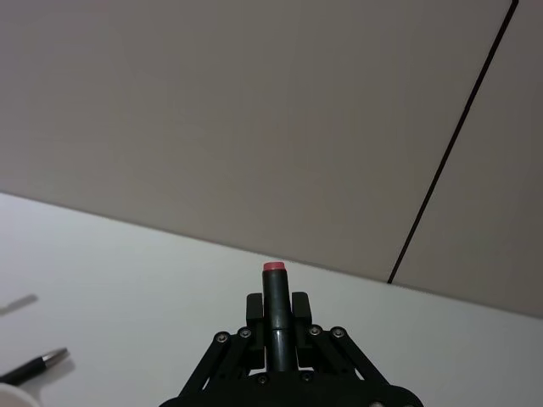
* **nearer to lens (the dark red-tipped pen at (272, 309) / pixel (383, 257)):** dark red-tipped pen at (272, 309)
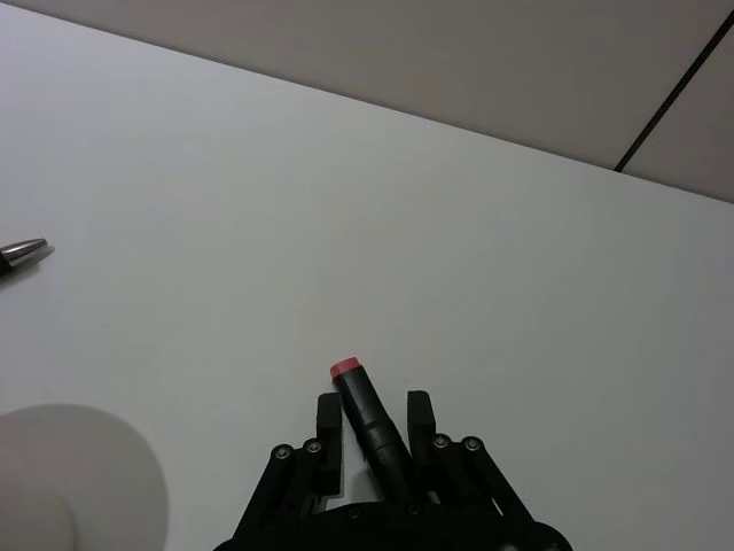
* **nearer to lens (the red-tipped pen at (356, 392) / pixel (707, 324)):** red-tipped pen at (356, 392)
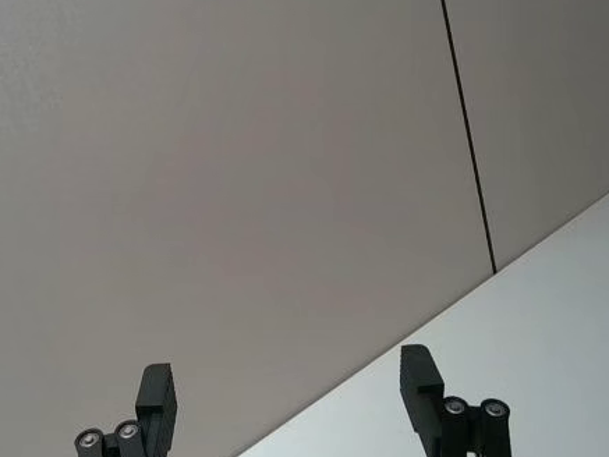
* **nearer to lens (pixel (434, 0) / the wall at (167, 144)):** wall at (167, 144)
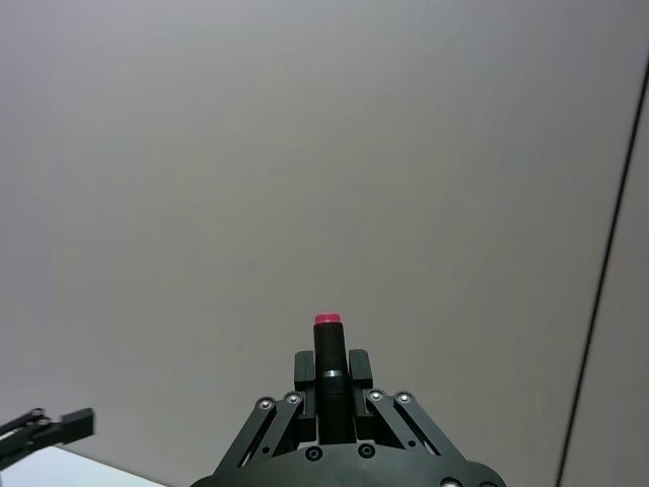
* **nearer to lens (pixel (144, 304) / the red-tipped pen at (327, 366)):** red-tipped pen at (327, 366)
